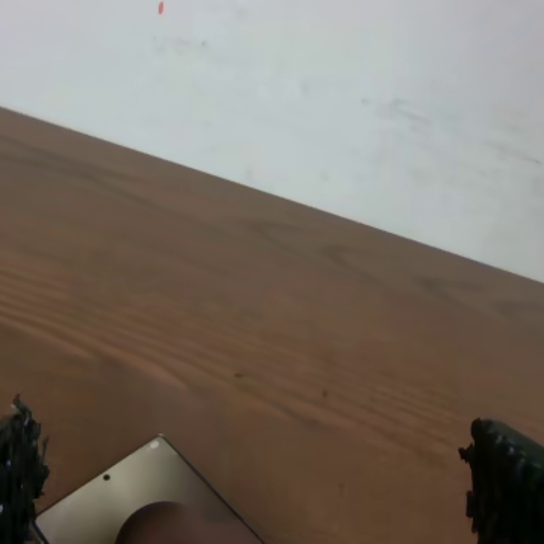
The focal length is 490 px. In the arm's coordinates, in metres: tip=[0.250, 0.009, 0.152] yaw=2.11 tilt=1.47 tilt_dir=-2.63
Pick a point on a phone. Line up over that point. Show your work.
Phone: pixel (141, 481)
Where the gripper would land: below the picture
Error right in the picture: about -0.021 m
Error up in the picture: about 0.090 m
Picture right, in the arm's axes = (cos(yaw), sin(yaw)) = (cos(2.11), sin(2.11)) = (-0.513, 0.858)
Picture up, in the arm's axes = (-sin(yaw), cos(yaw)) = (-0.858, -0.513)
Move = error right * picture right + error up * picture up = -0.021 * (-0.513, 0.858) + 0.090 * (-0.858, -0.513) = (-0.066, -0.064) m
Target = tip + move = (0.250, 0.009) + (-0.066, -0.064) = (0.184, -0.055) m
Length of the move = sqrt((-0.066)^2 + (-0.064)^2) = 0.092 m
Lined up to begin with (within 0.02 m)? 0.092 >= 0.02, so no
